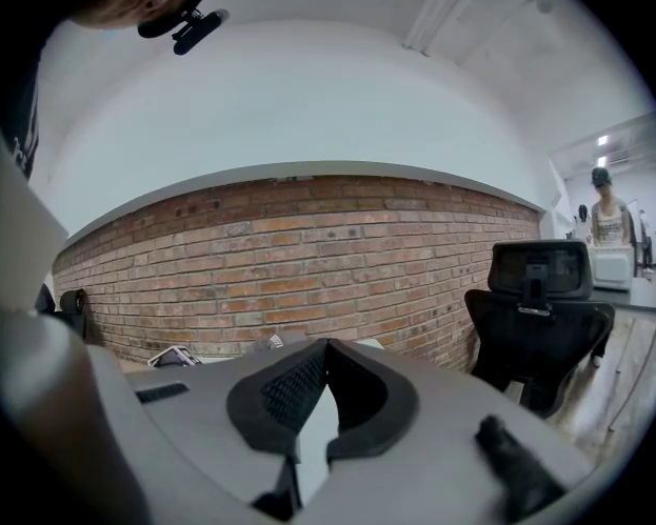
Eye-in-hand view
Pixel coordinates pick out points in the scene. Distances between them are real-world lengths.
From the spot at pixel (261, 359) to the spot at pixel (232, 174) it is 60 centimeters.
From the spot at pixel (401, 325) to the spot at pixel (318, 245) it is 52 centimeters.
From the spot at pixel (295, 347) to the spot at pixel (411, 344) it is 79 centimeters.
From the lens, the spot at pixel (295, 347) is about 9 centimeters away.
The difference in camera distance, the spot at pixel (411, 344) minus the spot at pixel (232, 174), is 22 centimeters.
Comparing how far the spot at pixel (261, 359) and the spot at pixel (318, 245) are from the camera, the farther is the spot at pixel (318, 245).
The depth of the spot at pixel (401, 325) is 66 centimeters.
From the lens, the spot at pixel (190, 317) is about 53 centimeters away.
